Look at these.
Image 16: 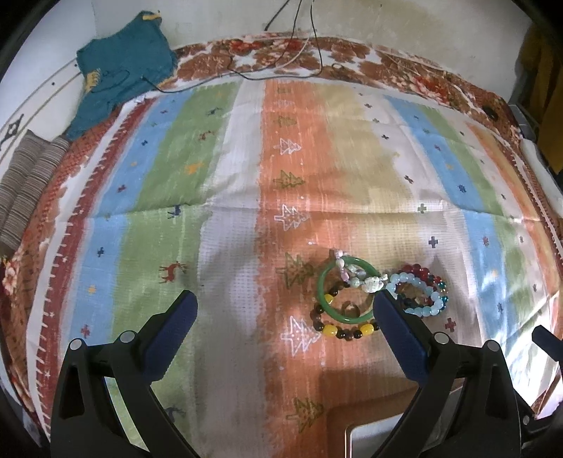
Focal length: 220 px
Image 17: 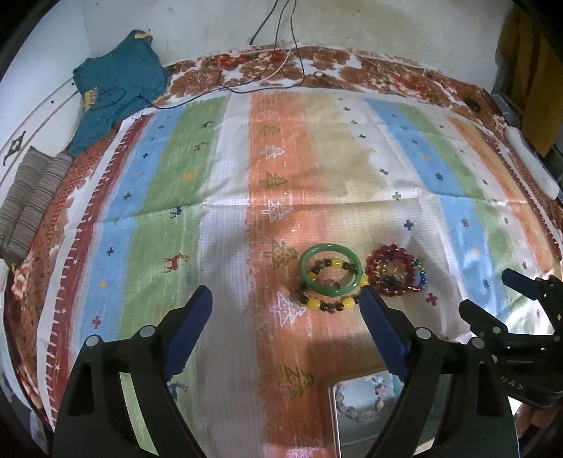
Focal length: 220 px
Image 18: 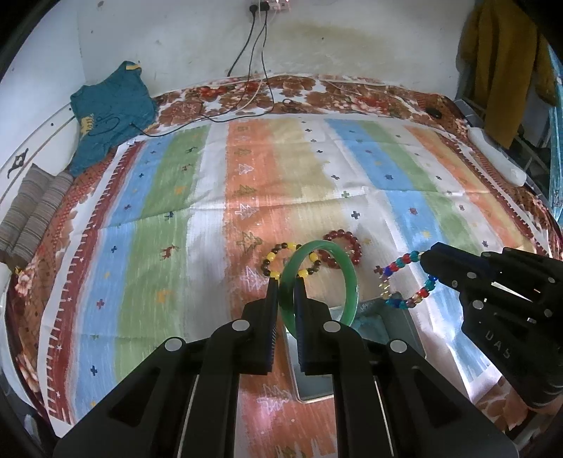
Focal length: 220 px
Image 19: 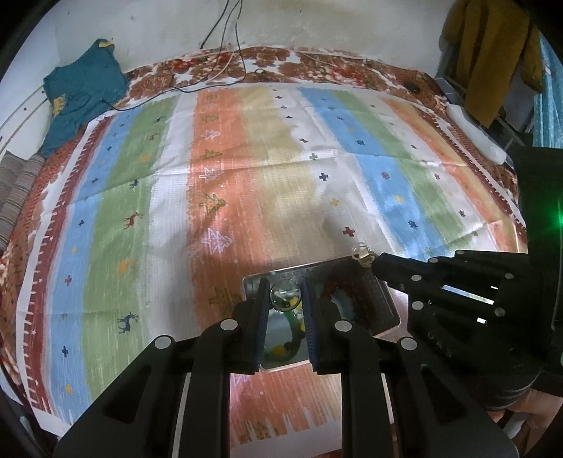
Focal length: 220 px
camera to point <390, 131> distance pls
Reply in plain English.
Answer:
The camera is 51.8 cm from point <390, 131>.
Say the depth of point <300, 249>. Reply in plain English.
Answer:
Depth: 29.3 cm.
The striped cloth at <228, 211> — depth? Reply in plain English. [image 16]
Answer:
Approximately 25.4 cm.
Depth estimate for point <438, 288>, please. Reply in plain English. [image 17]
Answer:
The depth is 23.4 cm.
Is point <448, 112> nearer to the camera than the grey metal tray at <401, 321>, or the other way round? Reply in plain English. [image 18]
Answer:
The grey metal tray at <401, 321>, I think.
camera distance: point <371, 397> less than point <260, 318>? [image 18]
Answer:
yes
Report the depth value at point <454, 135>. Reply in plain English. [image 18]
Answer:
About 72.5 cm.
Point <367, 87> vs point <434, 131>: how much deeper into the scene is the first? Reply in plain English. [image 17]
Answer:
Point <367, 87> is farther by 10.9 cm.
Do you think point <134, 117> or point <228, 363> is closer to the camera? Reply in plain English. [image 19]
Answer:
Point <228, 363>, it seems.
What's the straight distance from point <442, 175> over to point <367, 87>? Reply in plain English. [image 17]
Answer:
42.0 cm
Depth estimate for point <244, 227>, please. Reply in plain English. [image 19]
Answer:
Around 30.1 cm.
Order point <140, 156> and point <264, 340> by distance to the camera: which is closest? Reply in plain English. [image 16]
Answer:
Point <264, 340> is nearer.
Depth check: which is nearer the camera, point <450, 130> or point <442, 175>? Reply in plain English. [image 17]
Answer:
Point <442, 175> is closer.
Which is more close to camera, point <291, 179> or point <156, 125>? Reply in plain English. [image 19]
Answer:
That's point <291, 179>.
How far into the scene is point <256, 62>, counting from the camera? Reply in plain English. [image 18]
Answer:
Approximately 75.4 cm.
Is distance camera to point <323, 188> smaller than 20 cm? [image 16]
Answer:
no
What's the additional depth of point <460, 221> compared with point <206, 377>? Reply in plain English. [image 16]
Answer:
Roughly 9.7 cm.
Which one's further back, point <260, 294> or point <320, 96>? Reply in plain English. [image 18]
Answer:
Point <320, 96>.
